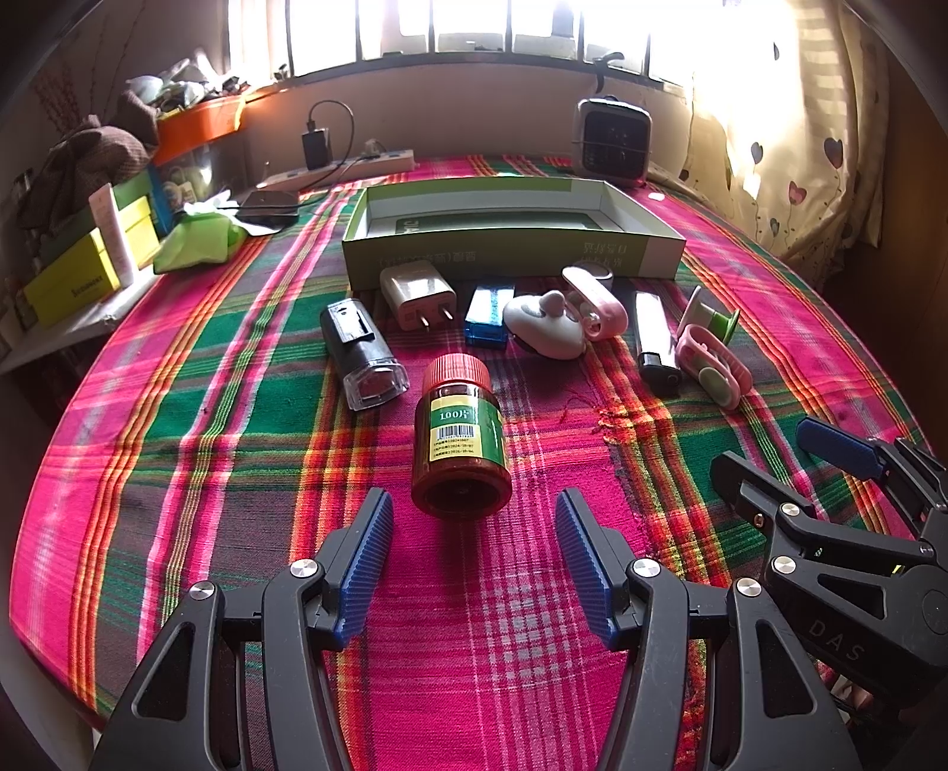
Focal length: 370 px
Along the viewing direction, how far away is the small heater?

15.3 inches

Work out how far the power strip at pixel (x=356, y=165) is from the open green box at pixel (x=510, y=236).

15.8 inches

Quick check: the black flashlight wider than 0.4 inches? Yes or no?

Yes

